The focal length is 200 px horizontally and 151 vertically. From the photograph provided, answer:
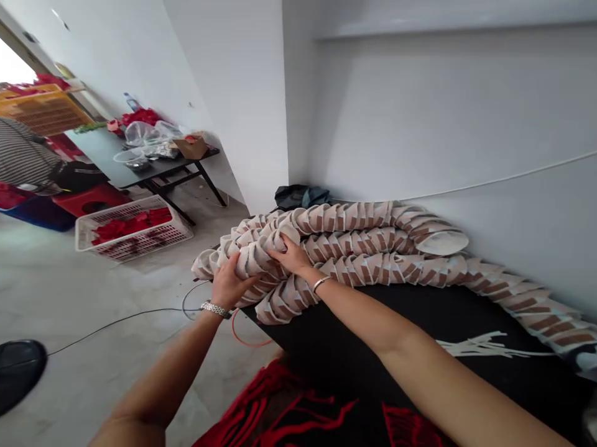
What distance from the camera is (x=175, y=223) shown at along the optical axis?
1.332 m

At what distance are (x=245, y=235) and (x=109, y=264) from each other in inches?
62.07

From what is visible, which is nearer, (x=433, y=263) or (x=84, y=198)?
(x=433, y=263)

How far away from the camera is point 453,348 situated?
530 mm

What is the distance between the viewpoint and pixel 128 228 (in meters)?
1.421

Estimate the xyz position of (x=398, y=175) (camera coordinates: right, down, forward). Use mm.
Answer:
(322, -209, 667)

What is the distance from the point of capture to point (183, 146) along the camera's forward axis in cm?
96.6

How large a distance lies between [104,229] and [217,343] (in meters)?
1.357

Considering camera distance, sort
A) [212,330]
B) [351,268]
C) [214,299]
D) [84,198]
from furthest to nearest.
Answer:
[84,198], [351,268], [214,299], [212,330]

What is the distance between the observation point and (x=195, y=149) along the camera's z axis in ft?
3.277

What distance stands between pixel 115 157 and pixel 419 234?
1507mm

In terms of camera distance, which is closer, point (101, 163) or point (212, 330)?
point (212, 330)

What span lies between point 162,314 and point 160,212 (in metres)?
0.995

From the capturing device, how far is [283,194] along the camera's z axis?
2.673 ft

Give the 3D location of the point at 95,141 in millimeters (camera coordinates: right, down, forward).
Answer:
(-1350, -730, 1208)

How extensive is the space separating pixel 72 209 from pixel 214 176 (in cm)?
107.3

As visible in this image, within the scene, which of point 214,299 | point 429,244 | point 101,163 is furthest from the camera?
point 101,163

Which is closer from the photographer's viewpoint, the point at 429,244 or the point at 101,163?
the point at 429,244

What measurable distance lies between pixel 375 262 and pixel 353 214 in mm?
198

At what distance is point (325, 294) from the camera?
371 mm

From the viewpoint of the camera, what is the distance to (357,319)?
319mm

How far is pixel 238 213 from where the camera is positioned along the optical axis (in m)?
1.625

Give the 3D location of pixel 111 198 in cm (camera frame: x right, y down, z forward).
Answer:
(-154.0, -27.8, 150.4)
